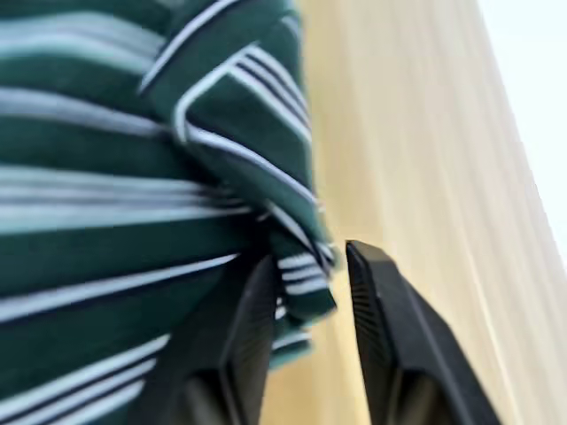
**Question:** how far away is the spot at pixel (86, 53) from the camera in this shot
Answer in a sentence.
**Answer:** The depth of the spot at pixel (86, 53) is 9.1 centimetres.

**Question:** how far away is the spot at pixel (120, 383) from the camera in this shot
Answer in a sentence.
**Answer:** The depth of the spot at pixel (120, 383) is 8.5 centimetres.

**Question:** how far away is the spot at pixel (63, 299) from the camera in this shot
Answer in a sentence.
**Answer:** The depth of the spot at pixel (63, 299) is 8.2 centimetres.

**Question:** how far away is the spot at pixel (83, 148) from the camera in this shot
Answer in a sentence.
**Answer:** The depth of the spot at pixel (83, 148) is 9.0 centimetres.

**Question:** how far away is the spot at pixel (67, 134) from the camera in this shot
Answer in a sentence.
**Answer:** The depth of the spot at pixel (67, 134) is 8.9 centimetres.

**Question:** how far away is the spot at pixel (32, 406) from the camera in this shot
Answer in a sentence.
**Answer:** The depth of the spot at pixel (32, 406) is 7.7 centimetres.

